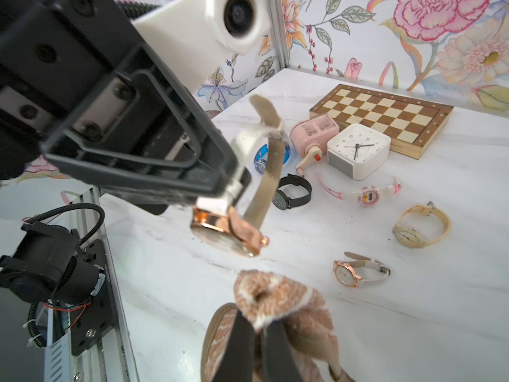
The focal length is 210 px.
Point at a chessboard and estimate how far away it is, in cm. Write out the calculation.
Location: (412, 120)
Edges: (317, 103), (438, 133)
Size in pixels = √((438 − 317)² + (133 − 103)²) = 125 px
Physical size ≈ 24.5 cm
Distance from the camera = focal length × physical size ÷ size in pixels = 210 × 24.5 ÷ 125 = 41.2 cm
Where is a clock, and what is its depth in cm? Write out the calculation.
Location: (359, 147)
Edges: (335, 136), (381, 164)
Size in pixels = √((381 − 335)² + (164 − 136)²) = 54 px
Physical size ≈ 9.5 cm
Distance from the camera = focal length × physical size ÷ size in pixels = 210 × 9.5 ÷ 54 = 36.9 cm
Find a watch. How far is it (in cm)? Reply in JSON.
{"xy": [412, 239], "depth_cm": 29.5}
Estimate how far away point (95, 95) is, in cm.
8.6
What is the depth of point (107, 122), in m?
0.089
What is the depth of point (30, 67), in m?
0.080
